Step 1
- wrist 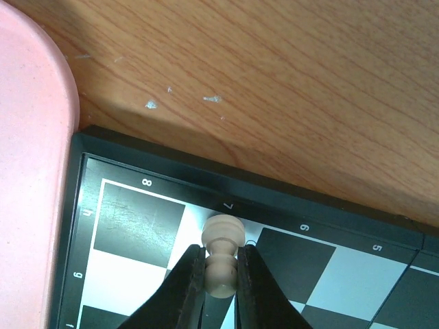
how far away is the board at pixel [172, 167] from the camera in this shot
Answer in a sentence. The depth of the board at pixel [172, 167] is 99 mm.
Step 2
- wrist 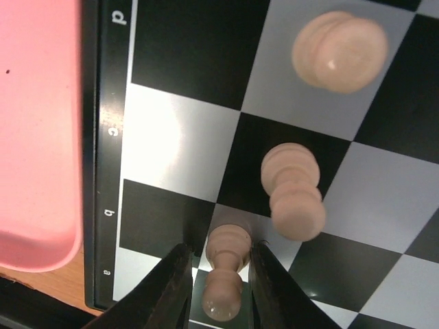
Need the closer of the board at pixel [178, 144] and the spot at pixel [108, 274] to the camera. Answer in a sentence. Out of the board at pixel [178, 144] and the spot at pixel [108, 274], closest to the camera is the board at pixel [178, 144].
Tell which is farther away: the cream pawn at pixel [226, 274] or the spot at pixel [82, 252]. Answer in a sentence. Of the pair the cream pawn at pixel [226, 274] and the spot at pixel [82, 252], the one farther out is the spot at pixel [82, 252].
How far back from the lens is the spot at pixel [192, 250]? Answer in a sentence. Along the camera's viewing axis, the spot at pixel [192, 250] is 99 mm out.
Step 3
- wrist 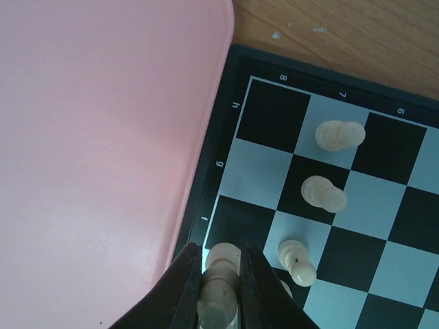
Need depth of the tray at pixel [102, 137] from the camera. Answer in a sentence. The distance from the camera to the tray at pixel [102, 137] is 157 mm.
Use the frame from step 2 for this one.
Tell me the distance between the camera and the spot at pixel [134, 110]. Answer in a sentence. The range from the camera to the spot at pixel [134, 110] is 78 mm.
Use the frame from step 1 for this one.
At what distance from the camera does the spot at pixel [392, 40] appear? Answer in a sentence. Along the camera's viewing axis, the spot at pixel [392, 40] is 97 mm out.
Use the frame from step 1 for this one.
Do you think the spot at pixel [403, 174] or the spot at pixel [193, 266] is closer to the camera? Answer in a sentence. Of the spot at pixel [403, 174] and the spot at pixel [193, 266], the camera is closer to the spot at pixel [193, 266].
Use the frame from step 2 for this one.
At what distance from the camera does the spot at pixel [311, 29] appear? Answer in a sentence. The camera is separated from the spot at pixel [311, 29] by 58 mm.
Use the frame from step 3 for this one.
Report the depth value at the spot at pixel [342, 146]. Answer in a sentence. The spot at pixel [342, 146] has a depth from the camera of 122 mm.
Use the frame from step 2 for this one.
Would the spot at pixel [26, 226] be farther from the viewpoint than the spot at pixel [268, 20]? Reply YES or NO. YES
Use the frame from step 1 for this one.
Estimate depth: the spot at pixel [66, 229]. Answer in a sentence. The depth of the spot at pixel [66, 229] is 108 mm.
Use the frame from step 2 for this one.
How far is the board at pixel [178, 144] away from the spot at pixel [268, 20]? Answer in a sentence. The distance of the board at pixel [178, 144] from the spot at pixel [268, 20] is about 41 mm.
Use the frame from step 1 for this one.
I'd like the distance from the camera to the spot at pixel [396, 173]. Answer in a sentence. The picture puts the spot at pixel [396, 173] at a depth of 114 mm.
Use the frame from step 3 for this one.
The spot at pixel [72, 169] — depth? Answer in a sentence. The depth of the spot at pixel [72, 169] is 160 mm.
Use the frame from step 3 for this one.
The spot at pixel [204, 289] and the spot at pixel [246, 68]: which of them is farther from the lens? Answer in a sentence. Ranking the spot at pixel [204, 289] and the spot at pixel [246, 68] by depth, the farther comes out as the spot at pixel [246, 68].
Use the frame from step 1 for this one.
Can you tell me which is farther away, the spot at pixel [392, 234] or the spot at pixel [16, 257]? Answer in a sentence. Looking at the spot at pixel [392, 234] and the spot at pixel [16, 257], the one further back is the spot at pixel [16, 257].
